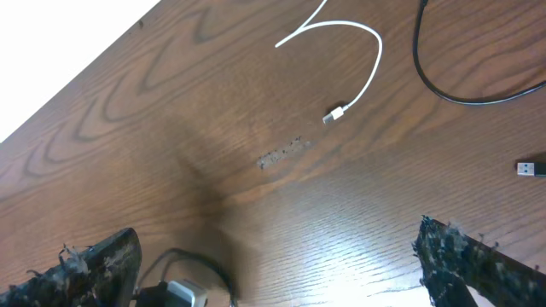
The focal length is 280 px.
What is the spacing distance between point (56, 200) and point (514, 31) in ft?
2.61

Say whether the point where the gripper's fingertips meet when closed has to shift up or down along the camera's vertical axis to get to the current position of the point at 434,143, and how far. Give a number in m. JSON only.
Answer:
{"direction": "up", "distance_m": 0.044}

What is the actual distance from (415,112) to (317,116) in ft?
0.37

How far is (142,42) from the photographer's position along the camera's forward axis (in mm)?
462

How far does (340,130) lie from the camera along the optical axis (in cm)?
34.7

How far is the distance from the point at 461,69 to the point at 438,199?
14.3 cm

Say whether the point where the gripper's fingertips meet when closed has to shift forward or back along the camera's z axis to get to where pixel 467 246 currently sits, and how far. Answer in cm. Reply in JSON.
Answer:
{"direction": "back", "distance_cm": 2.1}

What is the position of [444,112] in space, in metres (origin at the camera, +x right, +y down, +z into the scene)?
(0.192, -0.043, 0.302)

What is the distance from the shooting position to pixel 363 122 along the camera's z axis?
1.101 feet

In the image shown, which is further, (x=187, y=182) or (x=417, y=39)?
(x=187, y=182)

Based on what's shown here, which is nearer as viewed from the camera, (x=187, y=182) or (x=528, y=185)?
(x=528, y=185)

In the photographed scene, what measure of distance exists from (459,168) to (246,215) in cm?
27.4

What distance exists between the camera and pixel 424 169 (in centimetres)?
31.3

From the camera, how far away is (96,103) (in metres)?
0.52

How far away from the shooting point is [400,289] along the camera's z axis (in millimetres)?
331

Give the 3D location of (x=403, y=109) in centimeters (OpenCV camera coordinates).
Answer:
(15.4, -4.9, 31.8)

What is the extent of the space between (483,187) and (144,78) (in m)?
0.50

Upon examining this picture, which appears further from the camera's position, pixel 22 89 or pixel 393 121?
pixel 22 89

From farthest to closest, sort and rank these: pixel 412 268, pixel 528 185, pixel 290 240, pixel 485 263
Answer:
pixel 290 240 → pixel 412 268 → pixel 528 185 → pixel 485 263

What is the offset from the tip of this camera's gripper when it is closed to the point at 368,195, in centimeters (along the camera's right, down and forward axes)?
(12.1, 1.8, 24.4)

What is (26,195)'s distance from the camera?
2.054 feet

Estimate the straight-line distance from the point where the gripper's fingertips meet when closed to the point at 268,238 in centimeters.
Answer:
31.4

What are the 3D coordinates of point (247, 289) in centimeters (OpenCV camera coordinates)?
(-3.4, 20.6, 41.4)

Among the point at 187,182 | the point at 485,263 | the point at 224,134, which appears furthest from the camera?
the point at 187,182

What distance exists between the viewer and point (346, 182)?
34.8 centimetres

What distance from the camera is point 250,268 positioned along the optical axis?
411 millimetres

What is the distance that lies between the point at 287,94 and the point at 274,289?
0.28 meters
